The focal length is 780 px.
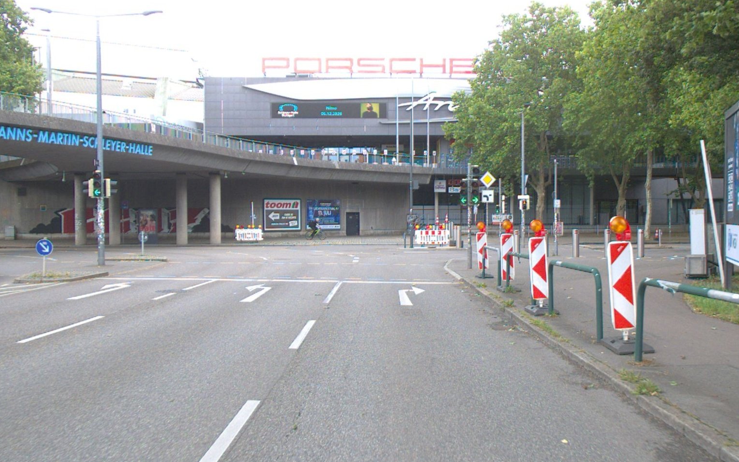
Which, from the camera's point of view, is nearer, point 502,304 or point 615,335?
point 615,335

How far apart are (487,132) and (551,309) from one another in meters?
52.3

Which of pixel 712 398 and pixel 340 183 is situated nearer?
pixel 712 398

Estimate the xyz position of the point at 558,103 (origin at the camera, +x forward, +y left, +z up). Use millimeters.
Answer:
(61220, -14921, 9623)

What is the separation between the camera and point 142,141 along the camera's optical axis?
47.6 m

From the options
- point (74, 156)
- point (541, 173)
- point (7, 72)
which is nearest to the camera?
point (74, 156)

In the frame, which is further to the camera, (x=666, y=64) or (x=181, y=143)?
(x=181, y=143)

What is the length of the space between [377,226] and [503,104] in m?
17.7

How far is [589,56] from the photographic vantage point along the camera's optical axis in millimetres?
26920

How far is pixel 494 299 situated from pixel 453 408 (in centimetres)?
996

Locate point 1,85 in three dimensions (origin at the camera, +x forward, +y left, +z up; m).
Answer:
(56.88, 26.18, 9.86)

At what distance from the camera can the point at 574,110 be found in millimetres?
58074

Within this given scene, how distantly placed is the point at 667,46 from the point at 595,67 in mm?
5497

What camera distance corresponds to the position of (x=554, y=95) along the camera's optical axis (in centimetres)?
6166

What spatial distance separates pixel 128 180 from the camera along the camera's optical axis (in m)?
66.4

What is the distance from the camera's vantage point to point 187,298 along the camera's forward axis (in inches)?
644

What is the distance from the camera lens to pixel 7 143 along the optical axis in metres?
39.3

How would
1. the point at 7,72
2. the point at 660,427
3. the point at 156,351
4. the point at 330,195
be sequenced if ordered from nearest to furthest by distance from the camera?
the point at 660,427, the point at 156,351, the point at 7,72, the point at 330,195

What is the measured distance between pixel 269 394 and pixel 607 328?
5.88 m

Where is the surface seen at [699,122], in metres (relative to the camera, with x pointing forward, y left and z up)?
(36.15, -15.50, 4.84)

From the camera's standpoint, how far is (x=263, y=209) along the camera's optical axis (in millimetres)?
68841

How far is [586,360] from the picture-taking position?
901 cm

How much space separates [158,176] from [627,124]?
120ft
